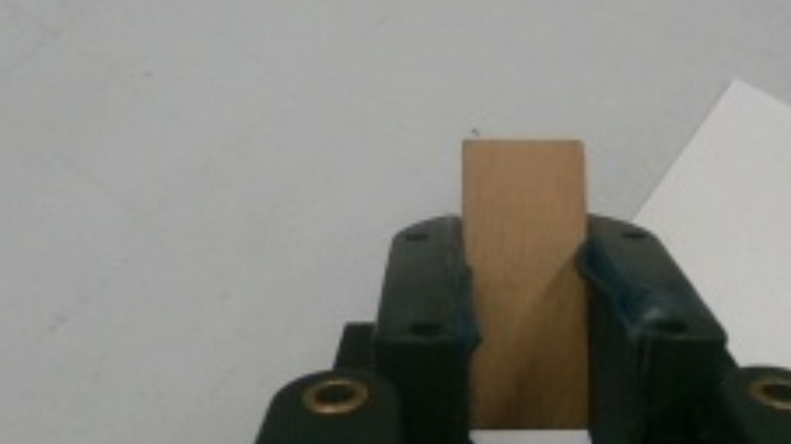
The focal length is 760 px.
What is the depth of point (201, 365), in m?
0.186
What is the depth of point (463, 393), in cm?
8.3
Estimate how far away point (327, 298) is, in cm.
19.2
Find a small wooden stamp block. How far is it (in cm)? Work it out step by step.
Location: (523, 284)
Edge pixels: (525, 141), (525, 428)
Apparent size = 428 - 141 = 287 px
Actual size ≈ 4.0 cm
Depth = focal length · actual size / apparent size = 760 · 4.0 / 287 = 10.6 cm
